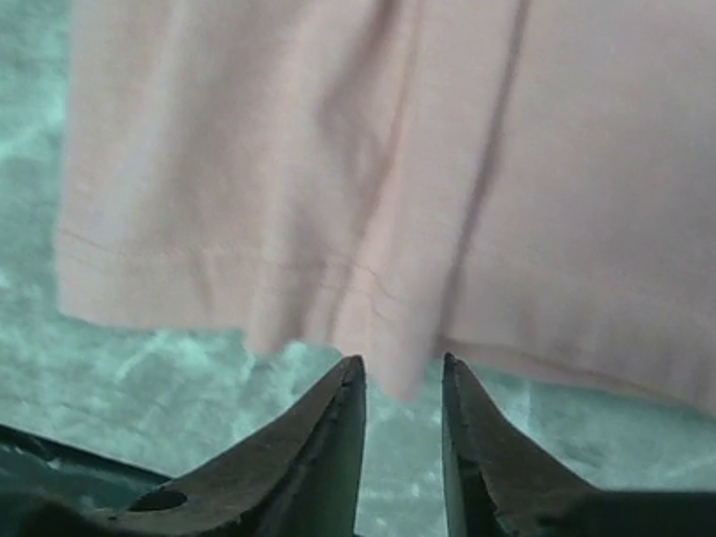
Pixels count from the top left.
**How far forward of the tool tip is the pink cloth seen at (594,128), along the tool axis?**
Around 0.059 metres forward.

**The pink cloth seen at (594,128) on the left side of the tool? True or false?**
false

